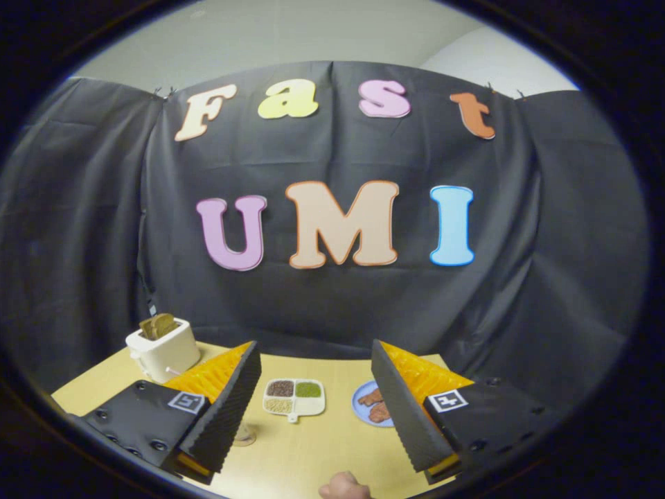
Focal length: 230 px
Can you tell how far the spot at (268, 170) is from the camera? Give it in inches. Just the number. 28.4
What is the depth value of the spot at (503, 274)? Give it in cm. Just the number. 64.6
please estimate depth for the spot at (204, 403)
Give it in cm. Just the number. 5.6
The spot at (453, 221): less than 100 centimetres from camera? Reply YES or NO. YES.
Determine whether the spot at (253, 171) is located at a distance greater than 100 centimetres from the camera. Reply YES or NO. NO.
